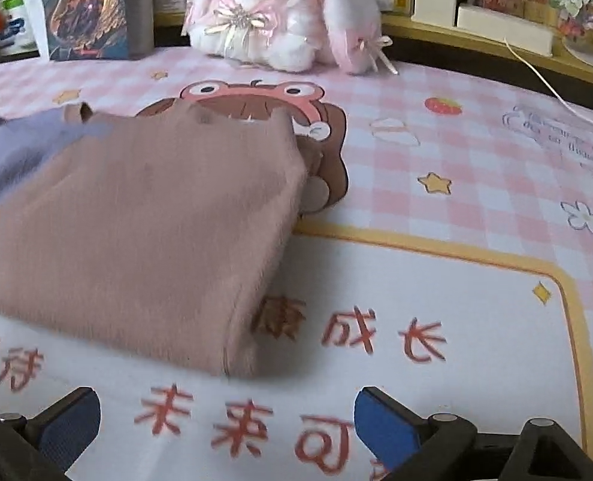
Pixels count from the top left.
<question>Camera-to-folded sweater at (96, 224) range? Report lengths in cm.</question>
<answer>24.5 centimeters.</answer>
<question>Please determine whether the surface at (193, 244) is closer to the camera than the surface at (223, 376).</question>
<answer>No.</answer>
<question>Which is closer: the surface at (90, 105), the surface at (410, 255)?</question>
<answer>The surface at (410, 255).</answer>
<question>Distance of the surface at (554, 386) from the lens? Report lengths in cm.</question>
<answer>19.3 centimeters.</answer>
